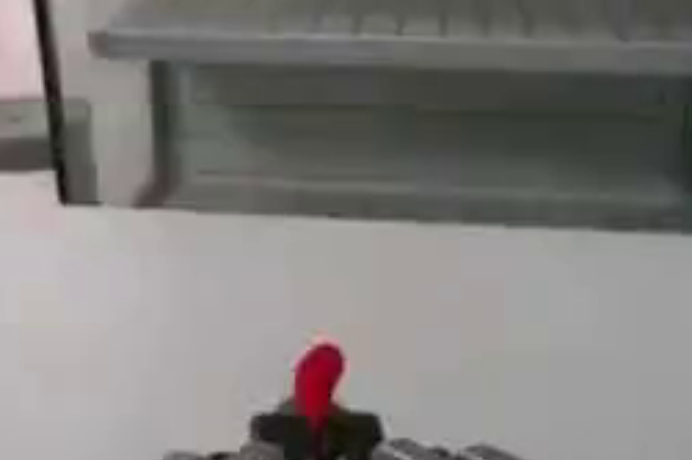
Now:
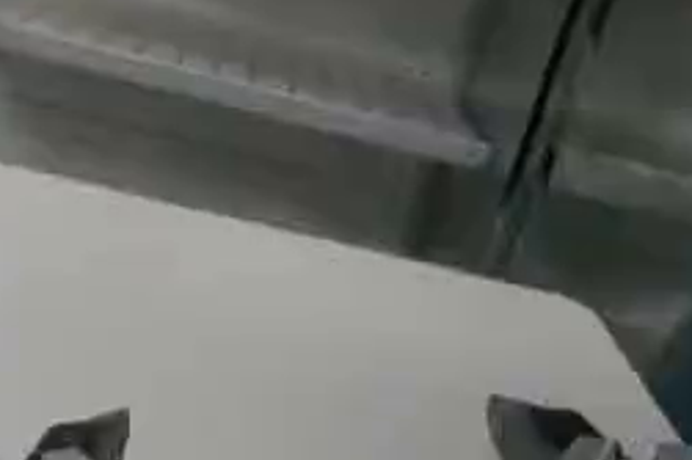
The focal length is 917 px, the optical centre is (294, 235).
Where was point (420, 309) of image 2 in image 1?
out of view
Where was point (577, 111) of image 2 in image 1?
out of view
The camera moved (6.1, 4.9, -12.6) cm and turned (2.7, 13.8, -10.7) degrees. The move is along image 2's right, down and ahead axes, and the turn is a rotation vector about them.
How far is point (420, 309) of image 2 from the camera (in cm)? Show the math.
Match in image 1: out of view, so can't triangulate
Depth by eye ~ 60.4 cm
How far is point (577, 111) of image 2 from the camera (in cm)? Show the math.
Match in image 1: out of view, so can't triangulate
Depth by eye ~ 126.5 cm
